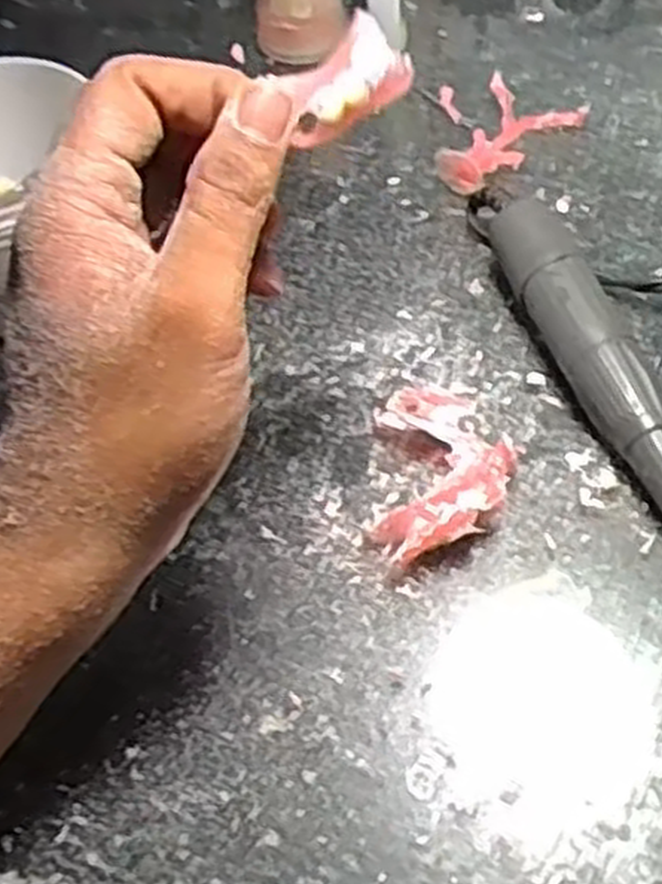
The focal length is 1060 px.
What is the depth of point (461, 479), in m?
0.350
